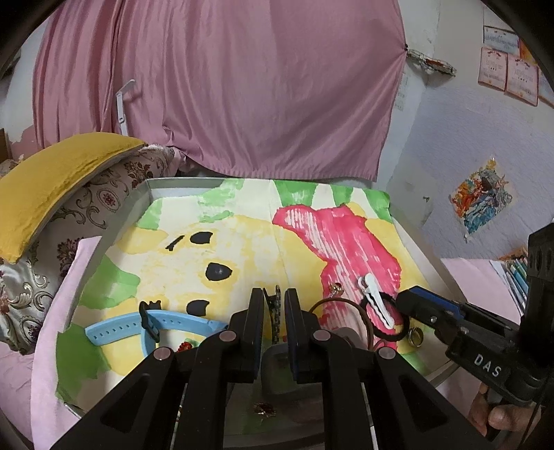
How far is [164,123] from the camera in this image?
3.084 feet

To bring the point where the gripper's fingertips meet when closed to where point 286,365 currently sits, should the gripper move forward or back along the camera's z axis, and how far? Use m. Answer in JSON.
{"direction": "back", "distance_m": 0.027}

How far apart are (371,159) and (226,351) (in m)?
1.387

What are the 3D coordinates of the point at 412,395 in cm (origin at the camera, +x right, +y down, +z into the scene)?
(4.6, 5.2, 4.5)

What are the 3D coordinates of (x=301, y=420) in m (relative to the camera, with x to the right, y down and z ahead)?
(0.017, 0.108, 0.095)

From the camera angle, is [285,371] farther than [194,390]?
Yes

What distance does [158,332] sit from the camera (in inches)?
4.73

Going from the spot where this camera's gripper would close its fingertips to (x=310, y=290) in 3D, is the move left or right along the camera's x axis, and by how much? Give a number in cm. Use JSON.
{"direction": "right", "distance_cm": 3.3}

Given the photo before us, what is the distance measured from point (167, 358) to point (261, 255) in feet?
0.477

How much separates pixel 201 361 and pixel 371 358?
0.063 m

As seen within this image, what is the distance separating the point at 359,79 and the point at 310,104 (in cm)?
32.6

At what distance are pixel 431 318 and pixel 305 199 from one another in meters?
0.199

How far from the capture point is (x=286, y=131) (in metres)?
1.041

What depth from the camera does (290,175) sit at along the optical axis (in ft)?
4.025

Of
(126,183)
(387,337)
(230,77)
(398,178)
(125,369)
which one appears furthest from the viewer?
(398,178)

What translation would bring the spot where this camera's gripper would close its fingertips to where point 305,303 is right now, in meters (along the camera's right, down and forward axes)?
(0.026, 0.017, 0.040)

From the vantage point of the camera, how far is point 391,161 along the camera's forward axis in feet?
3.989

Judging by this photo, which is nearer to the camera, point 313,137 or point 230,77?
point 230,77

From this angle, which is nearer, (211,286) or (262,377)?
(262,377)

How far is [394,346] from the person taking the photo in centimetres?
14.7

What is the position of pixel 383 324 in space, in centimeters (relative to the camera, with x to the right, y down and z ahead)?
(9.9, 7.5, 16.3)

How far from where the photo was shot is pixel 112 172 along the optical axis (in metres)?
0.475

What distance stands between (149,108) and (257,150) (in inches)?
27.24

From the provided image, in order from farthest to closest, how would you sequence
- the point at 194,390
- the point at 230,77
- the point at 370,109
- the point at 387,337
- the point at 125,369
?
the point at 370,109 > the point at 230,77 > the point at 387,337 > the point at 125,369 > the point at 194,390

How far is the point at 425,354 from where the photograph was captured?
0.459 feet

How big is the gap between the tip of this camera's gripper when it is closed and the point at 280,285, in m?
0.050

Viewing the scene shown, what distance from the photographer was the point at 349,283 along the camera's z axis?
0.195m
